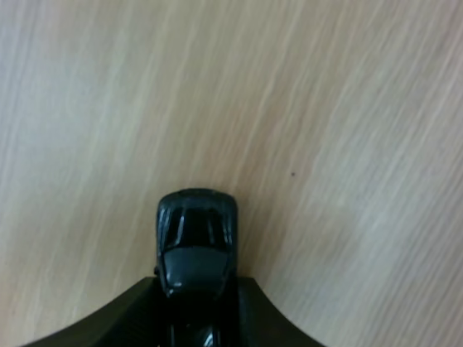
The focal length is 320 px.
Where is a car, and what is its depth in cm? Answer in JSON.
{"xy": [196, 227], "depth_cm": 10.2}
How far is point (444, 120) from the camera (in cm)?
11.1
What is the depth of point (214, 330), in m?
0.10
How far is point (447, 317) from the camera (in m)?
0.13
